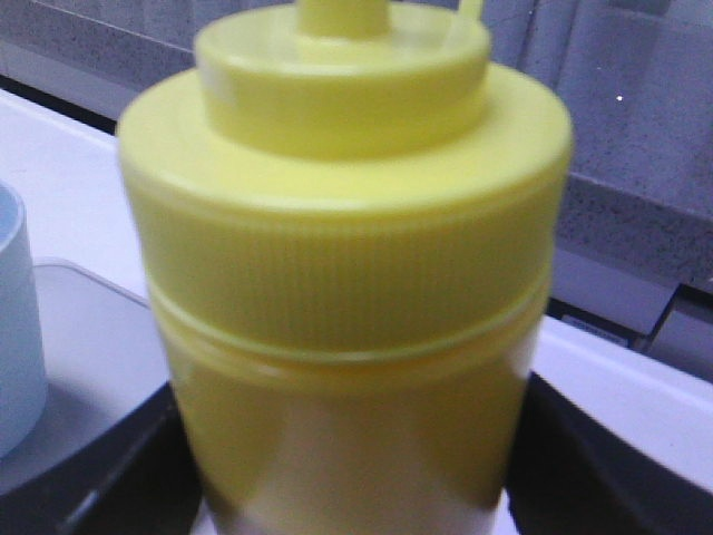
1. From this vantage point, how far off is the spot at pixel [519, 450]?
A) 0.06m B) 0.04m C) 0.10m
C)
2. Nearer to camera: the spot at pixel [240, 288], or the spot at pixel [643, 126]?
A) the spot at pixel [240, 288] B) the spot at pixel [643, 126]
A)
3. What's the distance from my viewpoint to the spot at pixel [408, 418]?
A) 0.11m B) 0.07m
B)
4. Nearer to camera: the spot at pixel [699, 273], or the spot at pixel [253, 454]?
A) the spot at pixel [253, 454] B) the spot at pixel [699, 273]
A)
